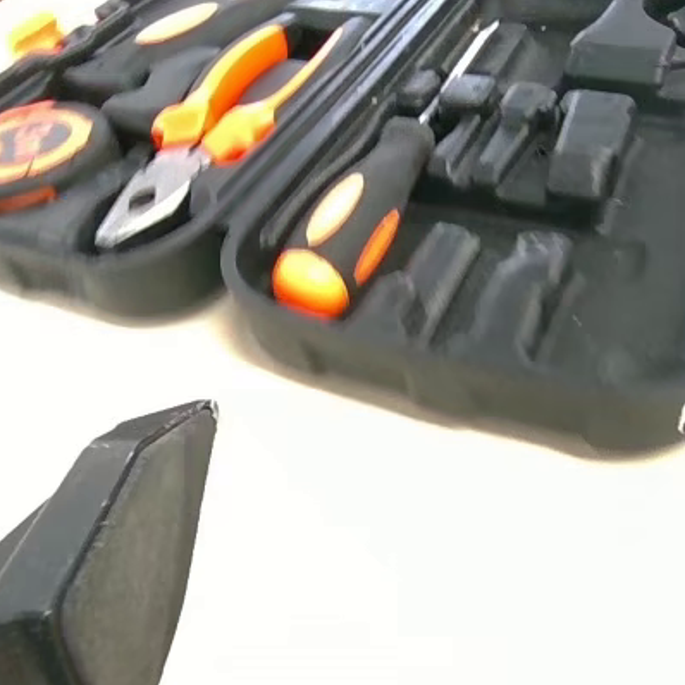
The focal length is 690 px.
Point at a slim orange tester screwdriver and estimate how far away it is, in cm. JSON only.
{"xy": [338, 246], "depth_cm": 19.1}
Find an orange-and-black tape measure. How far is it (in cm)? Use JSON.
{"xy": [40, 147], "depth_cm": 23.4}
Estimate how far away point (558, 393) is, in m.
0.152
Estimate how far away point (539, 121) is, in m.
0.227
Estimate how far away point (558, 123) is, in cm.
22.9
